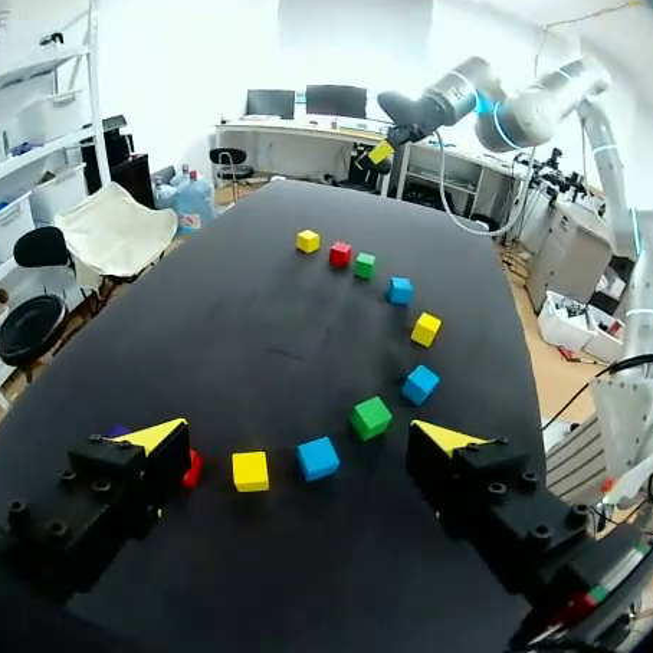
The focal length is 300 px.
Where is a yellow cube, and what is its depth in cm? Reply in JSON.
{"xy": [249, 466], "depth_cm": 24.3}
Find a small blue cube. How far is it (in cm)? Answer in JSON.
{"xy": [317, 455], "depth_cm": 25.5}
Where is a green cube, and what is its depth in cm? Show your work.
Location: (371, 416)
Opposite edges: (354, 426), (388, 409)
Apparent span = √((388 − 354)² + (426 − 409)²) = 38 px
True span ≈ 3.8 cm
Distance from the camera = focal length × true span ÷ apparent span = 300 × 3.8 ÷ 38 = 30.0 cm
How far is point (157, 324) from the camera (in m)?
0.41
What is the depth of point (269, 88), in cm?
270.4
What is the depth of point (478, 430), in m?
0.30
